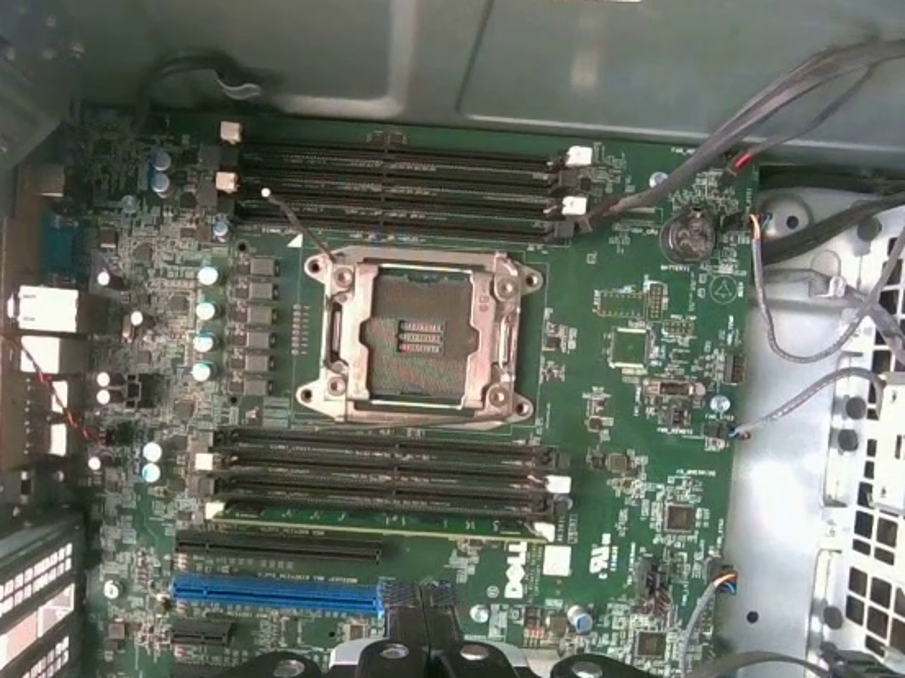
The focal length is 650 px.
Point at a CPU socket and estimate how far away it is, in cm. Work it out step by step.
Position in the image: (421, 323)
Edge pixels: (323, 332), (516, 344)
Span in pixels = √((516 − 323)² + (344 − 332)²) = 193 px
Physical span ≈ 8.3 cm
Distance = focal length × physical span ÷ span in pixels = 650 × 8.3 ÷ 193 = 28.0 cm
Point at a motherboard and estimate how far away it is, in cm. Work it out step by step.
Position in the image: (377, 377)
Edge pixels: (85, 416), (728, 429)
Span in pixels = √((728 − 85)² + (429 − 416)²) = 643 px
Physical span ≈ 28.2 cm
Distance = focal length × physical span ÷ span in pixels = 650 × 28.2 ÷ 643 = 28.5 cm
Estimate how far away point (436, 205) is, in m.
0.28
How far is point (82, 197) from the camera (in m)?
0.28
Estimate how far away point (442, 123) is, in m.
0.28
